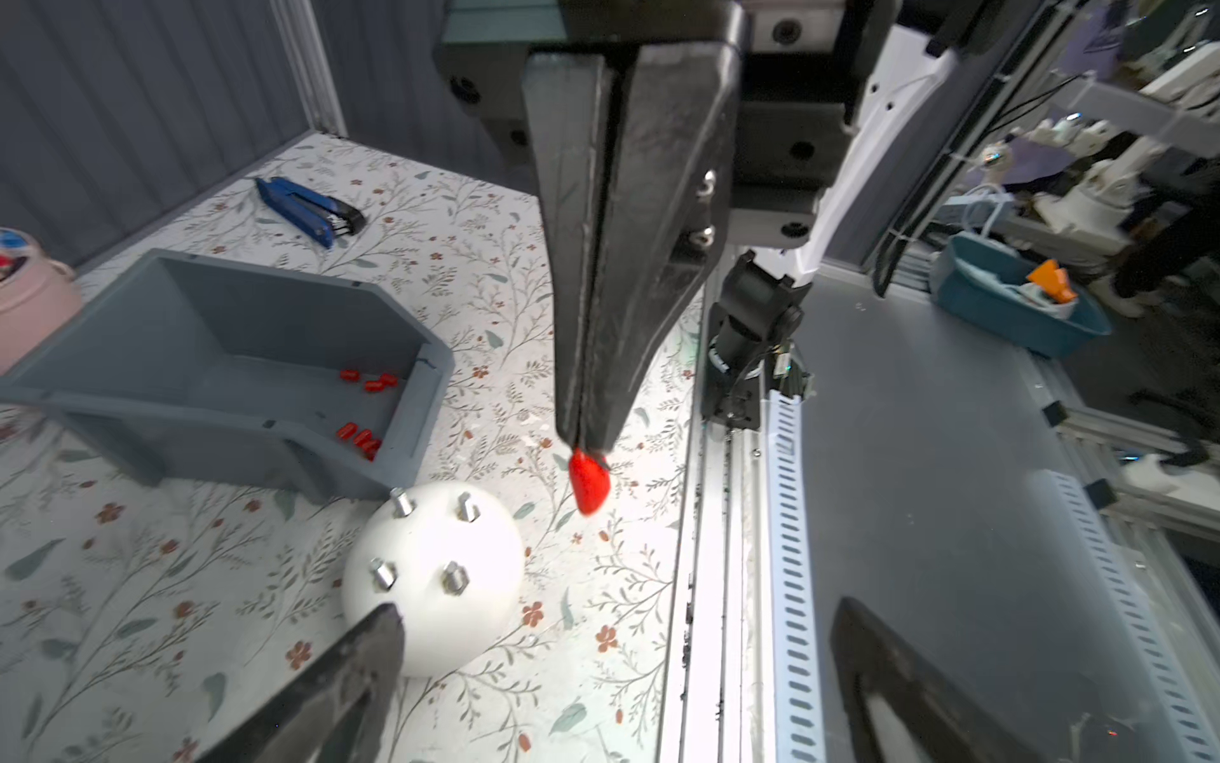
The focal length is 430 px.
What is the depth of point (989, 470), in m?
0.53
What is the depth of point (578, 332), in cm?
8.7
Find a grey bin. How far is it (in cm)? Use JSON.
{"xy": [188, 374], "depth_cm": 41.1}
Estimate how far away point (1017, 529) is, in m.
0.49
